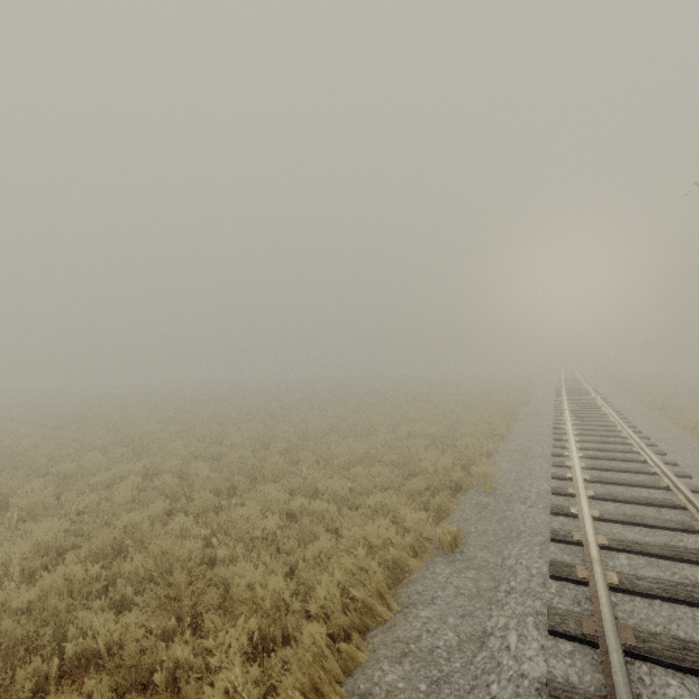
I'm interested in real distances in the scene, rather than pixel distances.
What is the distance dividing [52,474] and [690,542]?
1418 centimetres

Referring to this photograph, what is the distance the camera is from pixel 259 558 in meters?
6.09

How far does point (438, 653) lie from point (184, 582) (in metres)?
3.10

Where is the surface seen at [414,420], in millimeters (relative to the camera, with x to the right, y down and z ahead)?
(2884, 3298, 18879)

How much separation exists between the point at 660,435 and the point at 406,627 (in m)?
13.4

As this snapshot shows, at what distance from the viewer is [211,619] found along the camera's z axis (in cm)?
453

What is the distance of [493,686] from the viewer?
3.30m

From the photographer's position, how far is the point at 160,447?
14.7 m

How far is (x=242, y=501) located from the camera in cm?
901

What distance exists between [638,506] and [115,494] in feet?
34.1

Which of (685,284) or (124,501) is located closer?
(124,501)

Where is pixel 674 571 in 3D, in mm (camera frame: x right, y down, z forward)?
(3788, 2631, 4985)

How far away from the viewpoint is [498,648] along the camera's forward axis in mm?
3747

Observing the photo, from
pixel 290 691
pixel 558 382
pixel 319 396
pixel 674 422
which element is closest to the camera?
pixel 290 691

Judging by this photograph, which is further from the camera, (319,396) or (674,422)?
(319,396)

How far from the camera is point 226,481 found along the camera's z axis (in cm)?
1045

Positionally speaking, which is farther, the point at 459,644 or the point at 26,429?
the point at 26,429

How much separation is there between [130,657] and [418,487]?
19.7 feet

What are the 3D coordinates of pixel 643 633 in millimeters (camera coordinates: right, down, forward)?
(2634, 2577, 3799)

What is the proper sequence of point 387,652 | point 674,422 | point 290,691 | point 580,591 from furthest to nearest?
point 674,422, point 580,591, point 387,652, point 290,691

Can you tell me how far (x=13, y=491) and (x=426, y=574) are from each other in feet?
31.9

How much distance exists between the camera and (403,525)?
7437mm
